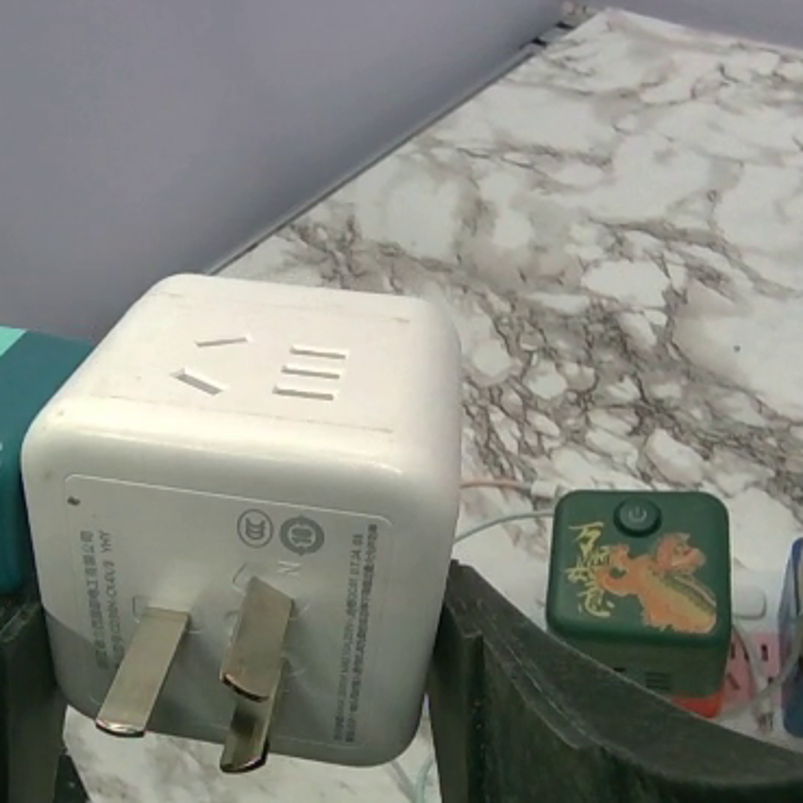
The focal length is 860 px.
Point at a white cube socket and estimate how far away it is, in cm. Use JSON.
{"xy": [244, 466], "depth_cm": 10.2}
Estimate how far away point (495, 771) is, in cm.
10.4
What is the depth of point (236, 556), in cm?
10.8
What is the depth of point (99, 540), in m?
0.111
